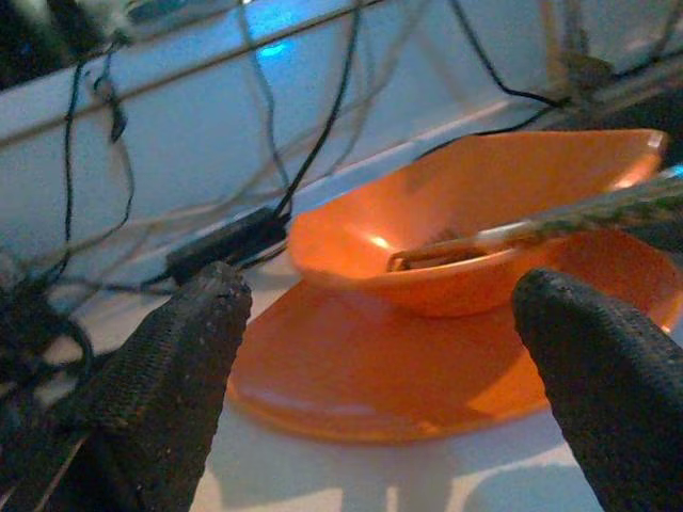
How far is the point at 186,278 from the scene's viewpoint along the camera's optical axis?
0.459 metres

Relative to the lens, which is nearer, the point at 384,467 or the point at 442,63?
the point at 384,467

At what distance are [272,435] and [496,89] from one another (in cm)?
50.6

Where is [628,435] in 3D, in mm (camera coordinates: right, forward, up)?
(42, 64, -26)

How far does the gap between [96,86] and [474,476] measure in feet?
1.549

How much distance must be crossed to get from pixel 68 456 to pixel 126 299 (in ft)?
1.558

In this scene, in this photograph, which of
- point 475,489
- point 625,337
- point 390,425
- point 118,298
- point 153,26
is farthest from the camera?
point 118,298

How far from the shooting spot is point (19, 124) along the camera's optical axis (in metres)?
0.427

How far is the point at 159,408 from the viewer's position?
6.1cm

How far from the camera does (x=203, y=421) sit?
75 millimetres

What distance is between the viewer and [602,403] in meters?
0.070

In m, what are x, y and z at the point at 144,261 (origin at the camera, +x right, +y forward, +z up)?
(-0.234, 0.500, -0.003)

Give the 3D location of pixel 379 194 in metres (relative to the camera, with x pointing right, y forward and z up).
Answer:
(0.026, 0.329, 0.049)

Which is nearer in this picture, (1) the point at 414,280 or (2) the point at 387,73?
(1) the point at 414,280

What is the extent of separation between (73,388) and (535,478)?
1.097ft

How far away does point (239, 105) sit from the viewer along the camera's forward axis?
0.471 metres

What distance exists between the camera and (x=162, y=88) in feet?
1.473

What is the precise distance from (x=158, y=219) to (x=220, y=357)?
18.05 inches

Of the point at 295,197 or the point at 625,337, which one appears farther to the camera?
the point at 295,197

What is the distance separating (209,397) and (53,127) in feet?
1.576

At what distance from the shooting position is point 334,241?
29.5cm

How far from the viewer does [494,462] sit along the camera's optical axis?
0.529 feet

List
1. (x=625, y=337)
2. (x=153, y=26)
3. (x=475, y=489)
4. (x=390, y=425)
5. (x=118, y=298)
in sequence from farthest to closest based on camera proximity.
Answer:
(x=118, y=298), (x=153, y=26), (x=390, y=425), (x=475, y=489), (x=625, y=337)
